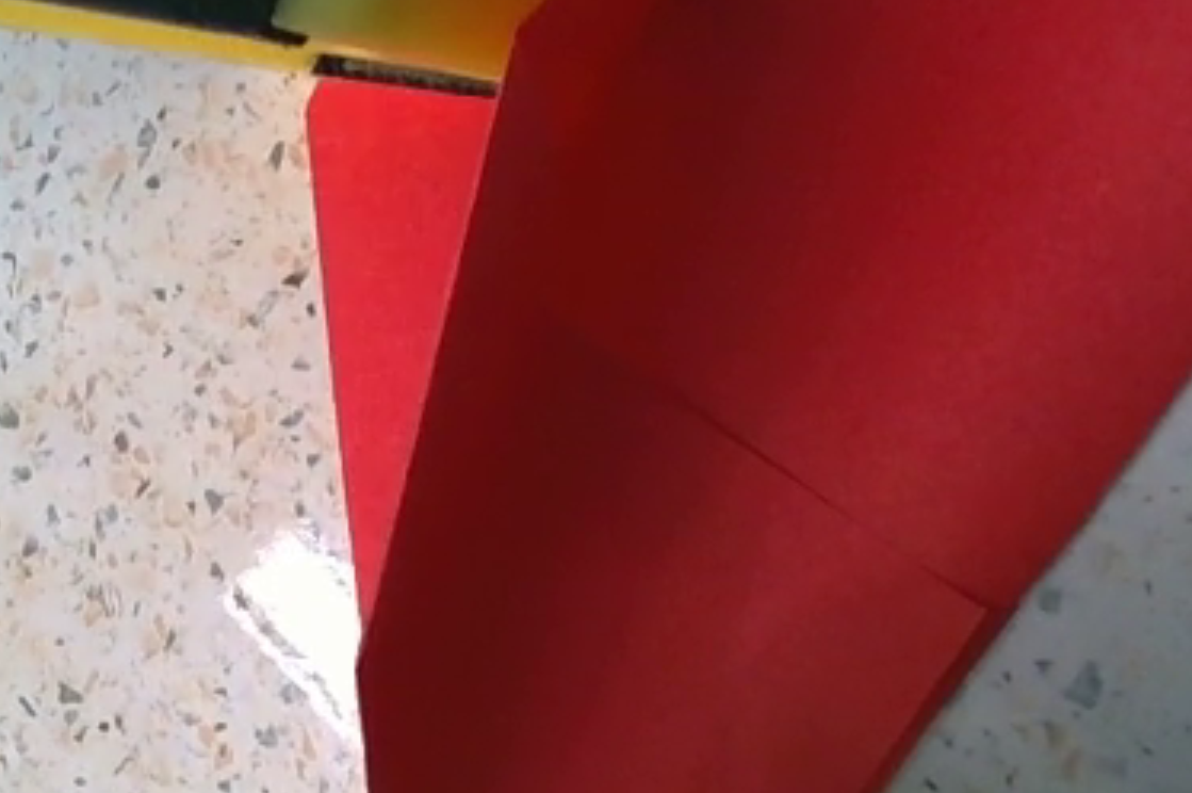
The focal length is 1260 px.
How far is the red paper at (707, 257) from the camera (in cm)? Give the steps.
Physical size ~ 6.1 cm
Opposite edges: (504, 106), (1071, 528)
Apparent size = sqrt((1071 - 504)**2 + (528 - 106)**2) = 707 px
Depth = focal length * physical size / apparent size = 1260 * 6.1 / 707 = 10.9 cm
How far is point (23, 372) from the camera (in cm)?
16.5
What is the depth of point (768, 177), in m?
0.121
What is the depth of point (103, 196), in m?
0.160
